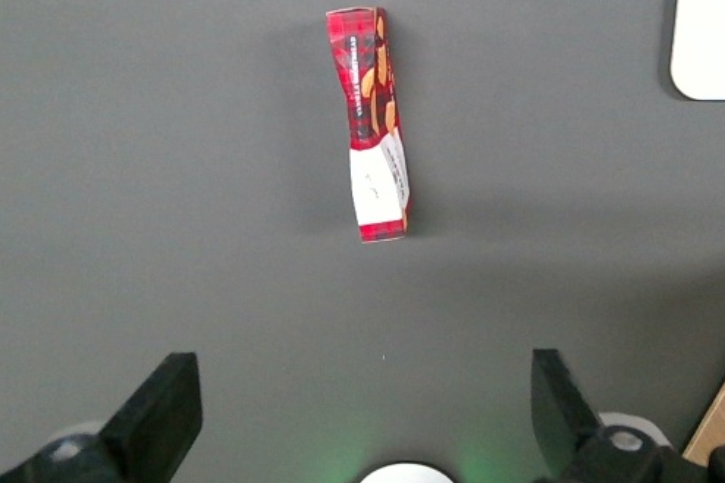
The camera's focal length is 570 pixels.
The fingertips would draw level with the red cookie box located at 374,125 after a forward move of 36.4 centimeters.
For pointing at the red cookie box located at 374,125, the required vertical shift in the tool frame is up.
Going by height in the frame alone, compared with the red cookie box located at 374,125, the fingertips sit lower.
